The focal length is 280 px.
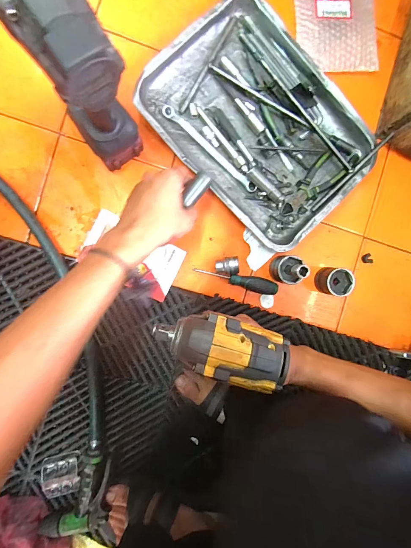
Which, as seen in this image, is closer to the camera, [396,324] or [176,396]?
[176,396]

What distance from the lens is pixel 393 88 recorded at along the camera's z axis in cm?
51.9

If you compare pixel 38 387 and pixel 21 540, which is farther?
pixel 21 540

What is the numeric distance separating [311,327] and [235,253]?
0.649ft

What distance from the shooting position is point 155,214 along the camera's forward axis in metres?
0.299

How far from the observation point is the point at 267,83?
493 mm

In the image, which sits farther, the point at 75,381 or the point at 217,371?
the point at 75,381

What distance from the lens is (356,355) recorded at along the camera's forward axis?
522 millimetres

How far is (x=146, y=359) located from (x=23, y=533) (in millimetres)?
336

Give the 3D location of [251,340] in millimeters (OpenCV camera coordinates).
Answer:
(43, 63, 261)

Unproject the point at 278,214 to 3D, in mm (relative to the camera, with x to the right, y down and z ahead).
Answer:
(135, -109, 508)

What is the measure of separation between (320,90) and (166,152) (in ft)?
0.976

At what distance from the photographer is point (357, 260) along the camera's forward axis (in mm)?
548

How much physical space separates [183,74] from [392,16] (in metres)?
0.445

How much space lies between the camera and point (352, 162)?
512 mm

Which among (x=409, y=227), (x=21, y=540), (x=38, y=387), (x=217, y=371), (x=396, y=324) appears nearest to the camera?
(x=38, y=387)

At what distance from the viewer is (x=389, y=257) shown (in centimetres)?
55.0

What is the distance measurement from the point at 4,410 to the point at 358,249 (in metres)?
0.585

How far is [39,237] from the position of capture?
45.2 centimetres

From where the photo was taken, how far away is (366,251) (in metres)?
0.545

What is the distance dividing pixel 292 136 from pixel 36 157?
466mm

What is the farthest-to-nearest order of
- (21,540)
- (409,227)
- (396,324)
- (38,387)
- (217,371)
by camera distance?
(409,227)
(396,324)
(21,540)
(217,371)
(38,387)

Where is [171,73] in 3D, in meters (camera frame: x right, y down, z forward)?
(-0.059, -0.348, 0.469)
